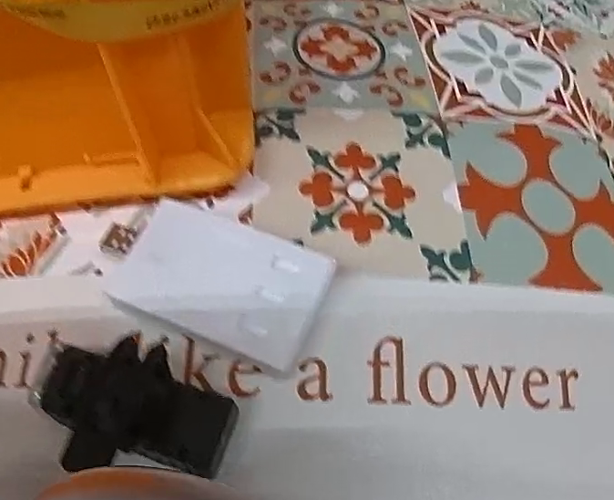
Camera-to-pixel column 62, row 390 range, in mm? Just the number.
175
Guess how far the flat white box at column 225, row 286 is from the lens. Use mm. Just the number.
204
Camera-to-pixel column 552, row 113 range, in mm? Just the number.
282
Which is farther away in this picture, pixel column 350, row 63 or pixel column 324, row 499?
pixel column 350, row 63
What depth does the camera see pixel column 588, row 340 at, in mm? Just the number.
217
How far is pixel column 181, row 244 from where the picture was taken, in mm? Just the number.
212
